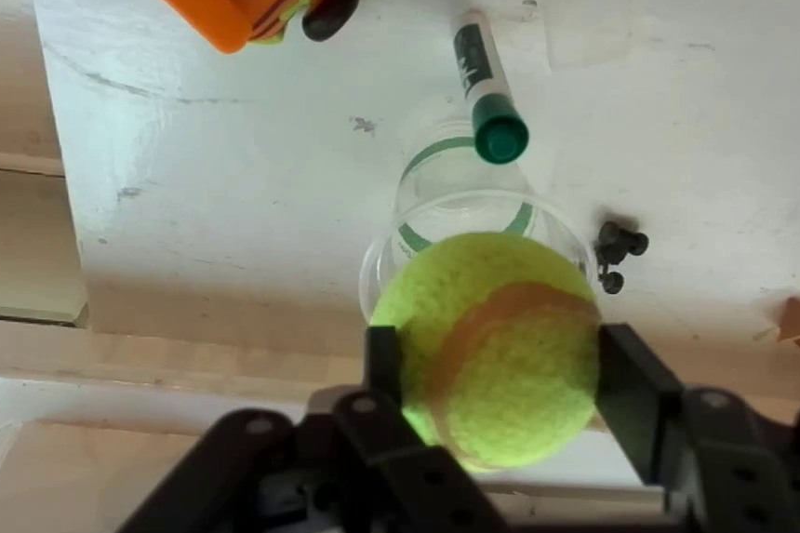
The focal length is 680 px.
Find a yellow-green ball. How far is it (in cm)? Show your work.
Position in the image: (486, 302)
Edges: (455, 237), (537, 459)
Size in the image = √((537 − 455)² + (459 − 237)²) = 237 px
Physical size ≈ 5.7 cm
Depth = focal length × physical size ÷ size in the image = 680 × 5.7 ÷ 237 = 16.4 cm
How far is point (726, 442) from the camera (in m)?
0.108
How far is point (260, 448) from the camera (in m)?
0.110
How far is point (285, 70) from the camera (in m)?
0.329
